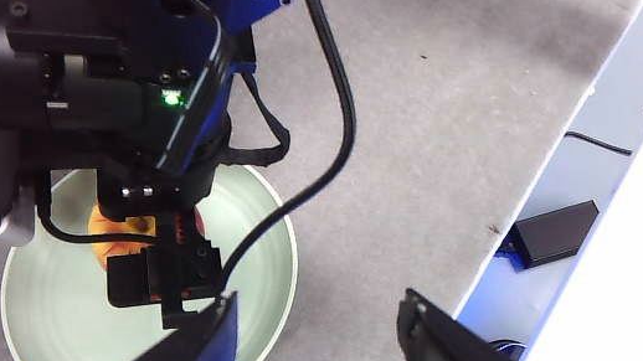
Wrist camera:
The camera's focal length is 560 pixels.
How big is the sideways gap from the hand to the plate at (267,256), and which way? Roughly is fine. Left: 4cm
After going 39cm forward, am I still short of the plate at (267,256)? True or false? False
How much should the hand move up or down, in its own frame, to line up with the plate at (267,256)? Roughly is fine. Down: 11cm
